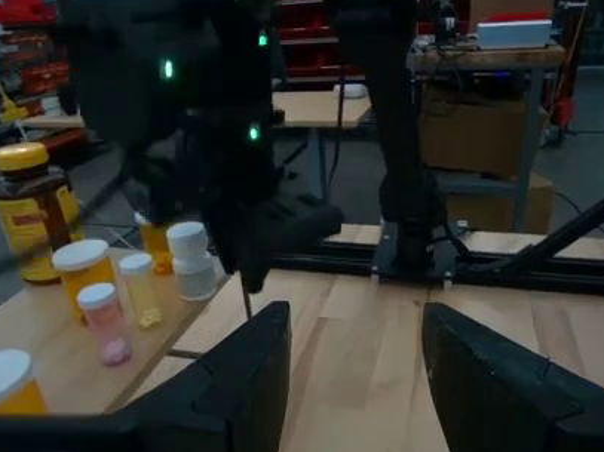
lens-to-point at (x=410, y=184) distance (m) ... 0.6
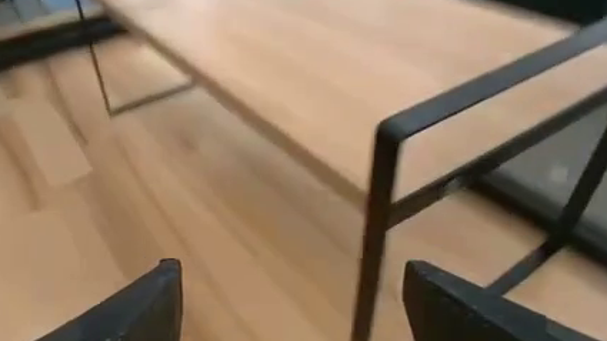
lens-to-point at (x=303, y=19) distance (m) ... 0.3
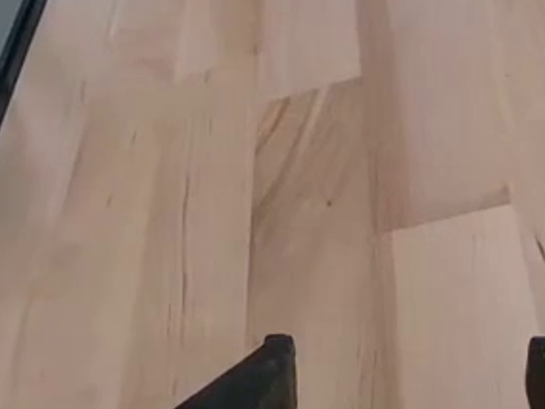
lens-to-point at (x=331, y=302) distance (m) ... 0.2
